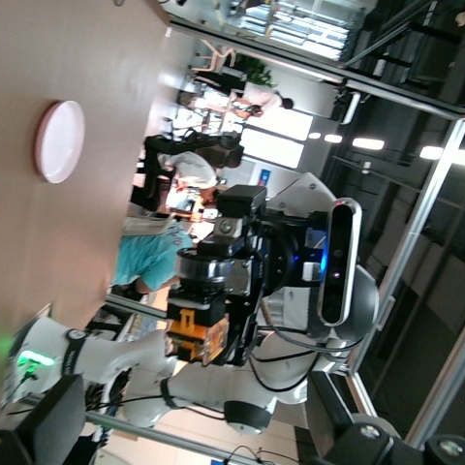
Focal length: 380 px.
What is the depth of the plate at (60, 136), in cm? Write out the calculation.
Actual span ≈ 17.5 cm
Opposite edges: (52, 182), (66, 100)
Apparent span = sqrt((66 - 52)^2 + (182 - 100)^2) = 83 px
Depth = focal length * actual span / apparent span = 380 * 17.5 / 83 = 80.1 cm
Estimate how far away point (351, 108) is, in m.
1.313
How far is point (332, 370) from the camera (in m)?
0.647
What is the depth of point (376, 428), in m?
0.104
